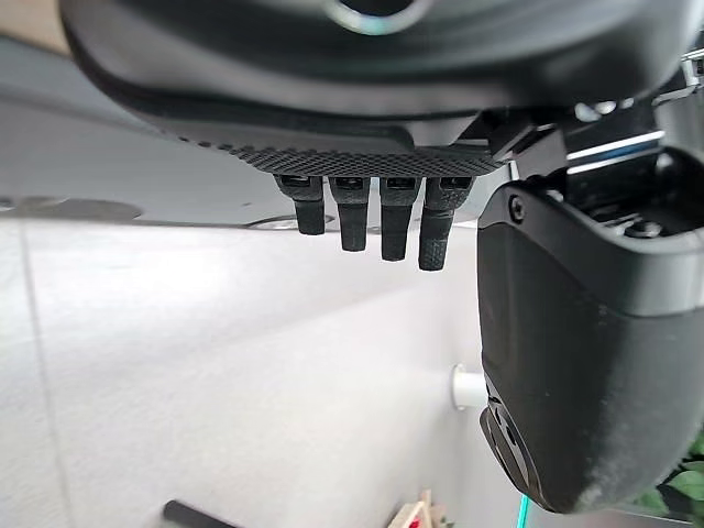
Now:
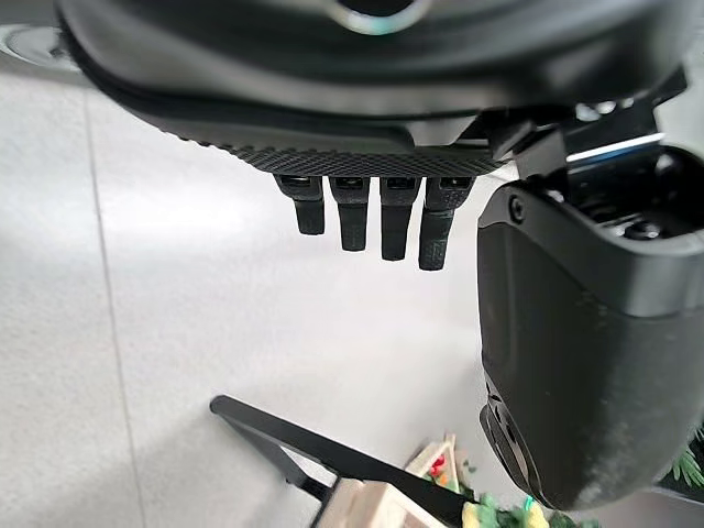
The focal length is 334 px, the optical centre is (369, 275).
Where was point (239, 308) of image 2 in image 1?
[191, 404]
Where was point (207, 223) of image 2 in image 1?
[157, 327]
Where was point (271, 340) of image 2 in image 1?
[226, 430]
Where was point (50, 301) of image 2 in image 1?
out of view
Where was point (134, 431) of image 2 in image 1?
out of view
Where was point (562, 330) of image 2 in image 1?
on the gripper
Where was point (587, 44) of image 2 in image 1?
on the gripper
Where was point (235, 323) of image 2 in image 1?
[187, 421]
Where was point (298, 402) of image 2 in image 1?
[257, 489]
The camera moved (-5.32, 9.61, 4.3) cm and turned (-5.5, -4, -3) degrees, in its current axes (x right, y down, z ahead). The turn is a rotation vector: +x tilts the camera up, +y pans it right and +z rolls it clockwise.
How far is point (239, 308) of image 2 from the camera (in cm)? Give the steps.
Match in image 1: (191, 404)
Lens distortion: small
Without the rotation = (191, 404) rotated by (5.5, 4, 3) degrees = (219, 357)
Parallax in y = 357 - 308 = 49 px
Pixels from centre = 357 - 275 = 82 px
Depth = (focal length * move down - pixels from centre * move ahead) / parallax = (334 * 9.61 - 82 * 4.3) / 49 = (3209.74 - 352.6) / 49 = 2857.14 / 49 = 58.3 cm
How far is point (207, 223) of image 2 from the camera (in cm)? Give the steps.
Match in image 1: (157, 327)
Lens distortion: small
Without the rotation = (157, 327) rotated by (5.5, 4, 3) degrees = (189, 283)
Parallax in y = 283 - 223 = 60 px
Pixels from centre = 283 - 275 = 8 px
Depth = (focal length * move down - pixels from centre * move ahead) / parallax = (334 * 9.61 - 8 * 4.3) / 60 = (3209.74 - 34.4) / 60 = 3175.34 / 60 = 52.9 cm
